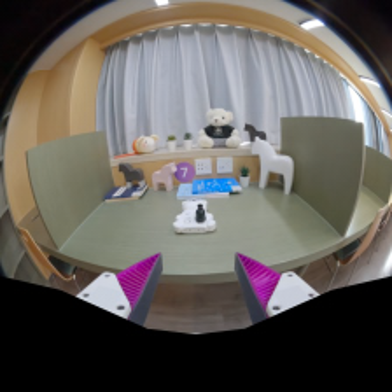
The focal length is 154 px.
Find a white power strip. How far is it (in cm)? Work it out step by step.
Position in the image: (195, 221)
Opposite edges: (175, 217), (212, 217)
Apparent size = 212 - 175 = 37 px
True size ≈ 11.9 cm
Depth = focal length * true size / apparent size = 154 * 11.9 / 37 = 49.5 cm
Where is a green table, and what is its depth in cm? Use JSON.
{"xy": [123, 236], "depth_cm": 46.5}
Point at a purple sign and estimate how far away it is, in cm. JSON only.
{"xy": [184, 173], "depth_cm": 84.5}
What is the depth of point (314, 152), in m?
0.47
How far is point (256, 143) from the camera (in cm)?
71.4
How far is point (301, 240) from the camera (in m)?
0.37
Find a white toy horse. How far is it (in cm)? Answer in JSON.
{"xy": [275, 167], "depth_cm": 66.9}
